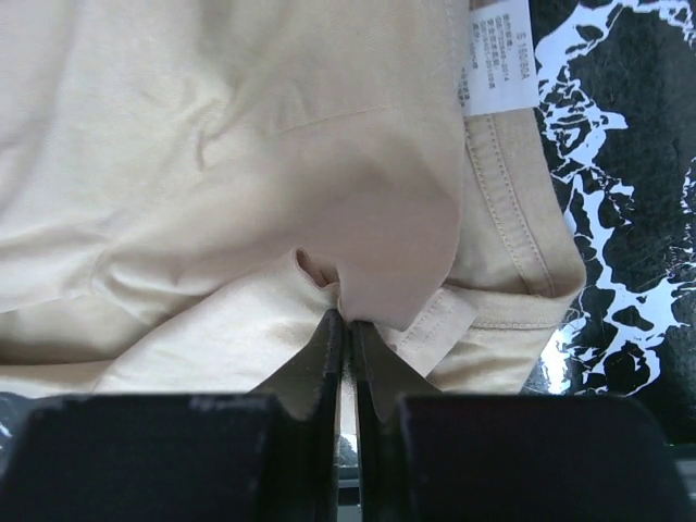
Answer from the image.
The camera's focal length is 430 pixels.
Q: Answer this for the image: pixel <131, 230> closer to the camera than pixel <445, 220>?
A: no
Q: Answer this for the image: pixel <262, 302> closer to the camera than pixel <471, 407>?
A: no
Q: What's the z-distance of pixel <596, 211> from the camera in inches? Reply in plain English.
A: 6.4 inches or so.
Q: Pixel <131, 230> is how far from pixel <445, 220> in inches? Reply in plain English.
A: Around 5.8 inches, point to point.
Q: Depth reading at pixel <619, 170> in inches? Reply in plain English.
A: Roughly 6.0 inches.
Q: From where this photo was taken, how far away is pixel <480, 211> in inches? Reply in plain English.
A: Roughly 6.5 inches.
